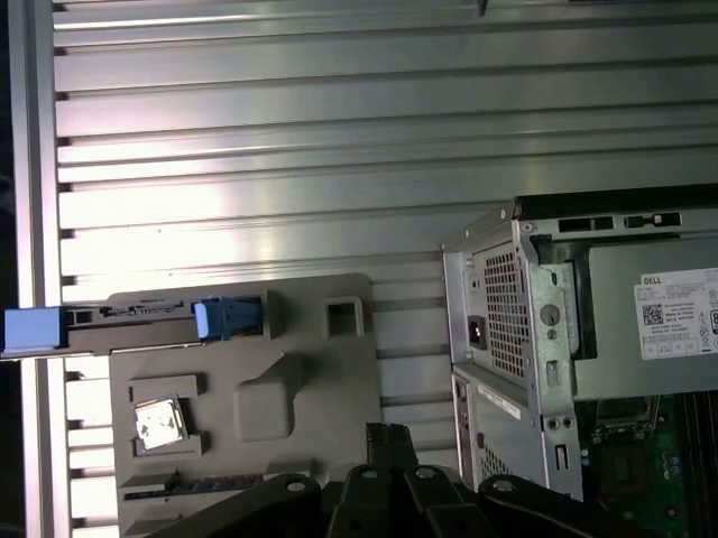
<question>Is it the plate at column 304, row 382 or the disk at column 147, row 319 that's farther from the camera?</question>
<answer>The plate.</answer>
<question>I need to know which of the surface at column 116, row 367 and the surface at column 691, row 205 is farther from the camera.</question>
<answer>That's the surface at column 116, row 367.</answer>
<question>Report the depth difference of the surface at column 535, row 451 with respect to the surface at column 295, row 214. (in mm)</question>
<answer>Close to -169 millimetres.</answer>
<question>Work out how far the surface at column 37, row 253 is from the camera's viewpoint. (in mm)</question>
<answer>The surface at column 37, row 253 sits about 370 millimetres away.</answer>
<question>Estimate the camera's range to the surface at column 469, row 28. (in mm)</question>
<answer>It's 390 millimetres away.</answer>
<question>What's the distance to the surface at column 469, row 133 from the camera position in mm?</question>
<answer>Looks like 385 millimetres.</answer>
